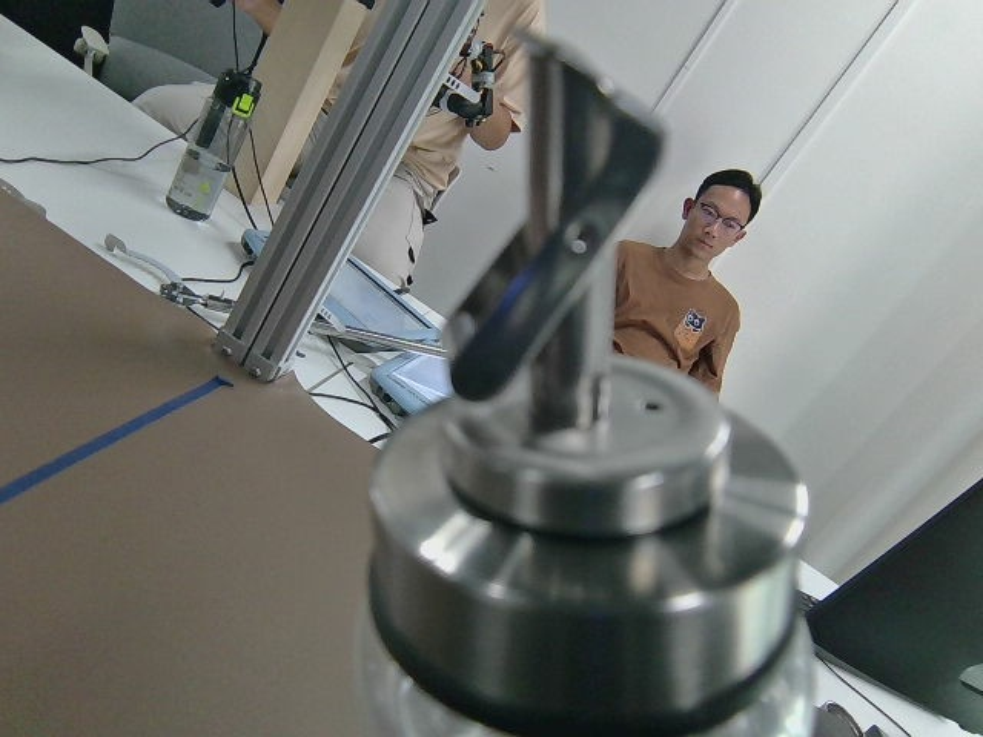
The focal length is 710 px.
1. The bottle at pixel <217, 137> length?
24 centimetres
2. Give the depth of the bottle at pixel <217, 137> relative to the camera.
106 centimetres
